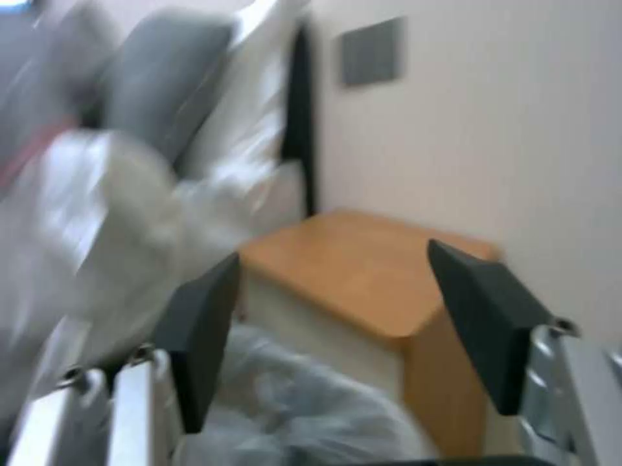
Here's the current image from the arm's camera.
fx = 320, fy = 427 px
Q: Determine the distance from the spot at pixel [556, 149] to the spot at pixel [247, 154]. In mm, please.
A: 579 millimeters
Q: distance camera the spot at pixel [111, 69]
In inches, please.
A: 28.0 inches
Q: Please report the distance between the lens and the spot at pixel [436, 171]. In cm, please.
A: 66.5 centimeters
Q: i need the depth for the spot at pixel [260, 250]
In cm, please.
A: 64.8 centimeters
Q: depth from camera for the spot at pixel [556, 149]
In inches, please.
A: 19.8 inches
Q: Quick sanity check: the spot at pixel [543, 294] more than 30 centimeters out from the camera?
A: Yes
